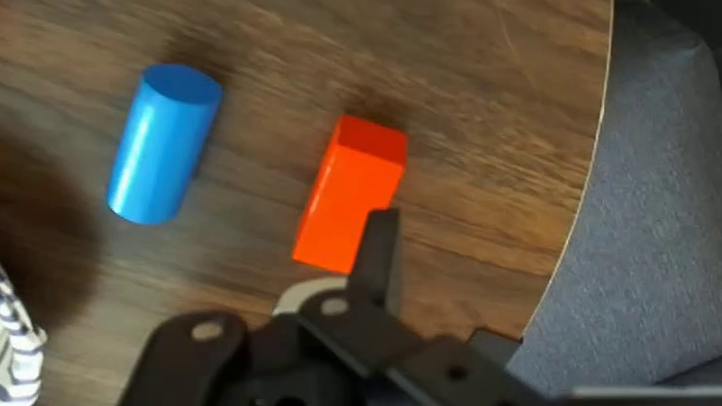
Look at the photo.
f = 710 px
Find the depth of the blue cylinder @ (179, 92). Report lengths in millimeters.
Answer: ~270 millimeters
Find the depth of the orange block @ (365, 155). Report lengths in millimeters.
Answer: ~280 millimeters
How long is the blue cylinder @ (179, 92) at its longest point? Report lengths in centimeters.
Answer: ~6.6 centimeters
